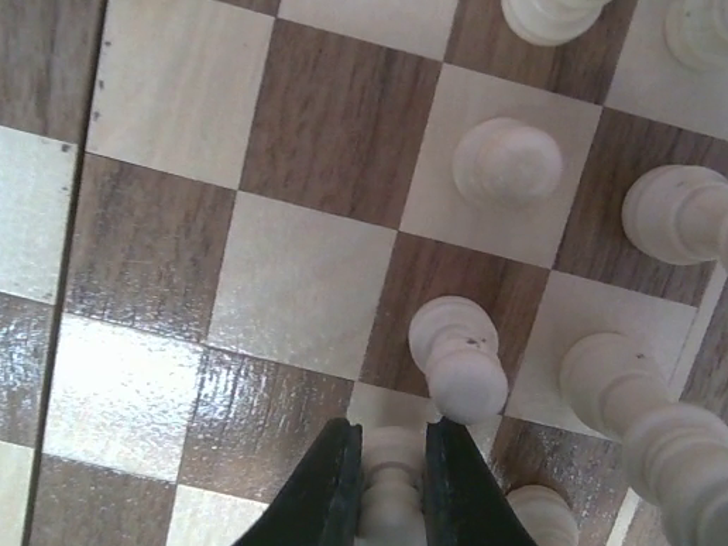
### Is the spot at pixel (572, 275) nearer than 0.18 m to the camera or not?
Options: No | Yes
Yes

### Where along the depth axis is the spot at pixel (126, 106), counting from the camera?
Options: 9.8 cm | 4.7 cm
9.8 cm

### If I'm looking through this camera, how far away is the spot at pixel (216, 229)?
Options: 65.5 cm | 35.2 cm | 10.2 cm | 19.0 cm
10.2 cm

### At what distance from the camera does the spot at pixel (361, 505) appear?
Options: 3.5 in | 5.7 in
3.5 in

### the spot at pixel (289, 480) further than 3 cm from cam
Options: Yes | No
Yes

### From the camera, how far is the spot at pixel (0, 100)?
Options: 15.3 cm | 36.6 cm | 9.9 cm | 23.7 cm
9.9 cm

